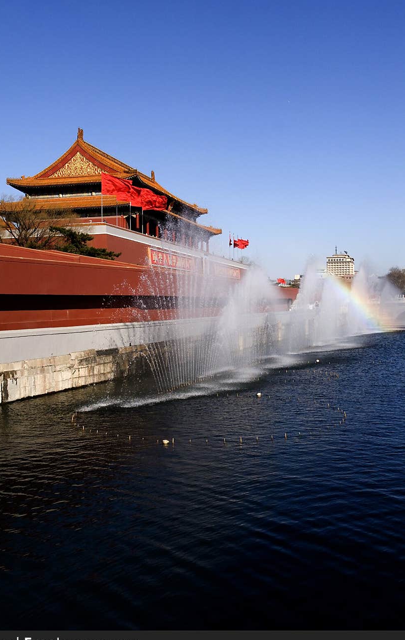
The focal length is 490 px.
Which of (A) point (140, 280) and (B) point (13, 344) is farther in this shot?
(A) point (140, 280)

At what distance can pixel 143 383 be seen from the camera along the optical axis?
87.4ft

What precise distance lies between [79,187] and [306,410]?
3058 cm

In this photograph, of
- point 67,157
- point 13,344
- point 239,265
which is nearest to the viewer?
point 13,344

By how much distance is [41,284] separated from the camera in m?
23.0

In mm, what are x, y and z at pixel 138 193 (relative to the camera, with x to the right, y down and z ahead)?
(-5128, -10116, 38939)

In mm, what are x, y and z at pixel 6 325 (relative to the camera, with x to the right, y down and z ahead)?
(-8591, 226, 21280)

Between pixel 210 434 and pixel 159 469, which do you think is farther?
pixel 210 434

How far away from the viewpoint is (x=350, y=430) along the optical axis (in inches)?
642

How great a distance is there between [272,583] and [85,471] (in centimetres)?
691

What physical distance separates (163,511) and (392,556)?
15.1ft

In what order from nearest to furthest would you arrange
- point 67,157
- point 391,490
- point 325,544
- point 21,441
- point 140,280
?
point 325,544 → point 391,490 → point 21,441 → point 140,280 → point 67,157

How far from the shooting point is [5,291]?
21.1m

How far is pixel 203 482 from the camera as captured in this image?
1201 centimetres

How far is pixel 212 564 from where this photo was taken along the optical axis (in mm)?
8470

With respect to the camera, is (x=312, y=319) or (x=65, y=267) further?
(x=312, y=319)

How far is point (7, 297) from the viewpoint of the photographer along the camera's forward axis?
2148 centimetres

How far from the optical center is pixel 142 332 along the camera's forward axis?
101ft

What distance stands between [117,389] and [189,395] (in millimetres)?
4317

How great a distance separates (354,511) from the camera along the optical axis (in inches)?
408

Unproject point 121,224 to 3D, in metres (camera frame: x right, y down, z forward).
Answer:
(-6.90, -8.16, 41.71)

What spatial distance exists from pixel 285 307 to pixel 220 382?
122ft
